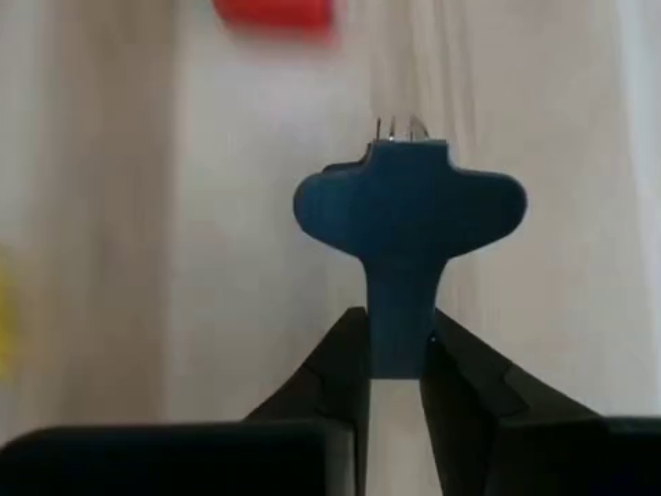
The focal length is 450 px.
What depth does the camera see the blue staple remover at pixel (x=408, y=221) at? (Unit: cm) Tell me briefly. About 7.7 cm from the camera.
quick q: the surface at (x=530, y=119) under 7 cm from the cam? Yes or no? no
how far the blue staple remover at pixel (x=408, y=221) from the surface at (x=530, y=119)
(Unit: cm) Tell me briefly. Around 7.8 cm.
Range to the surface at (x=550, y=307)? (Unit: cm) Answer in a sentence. It's roughly 12.1 cm from the lens.
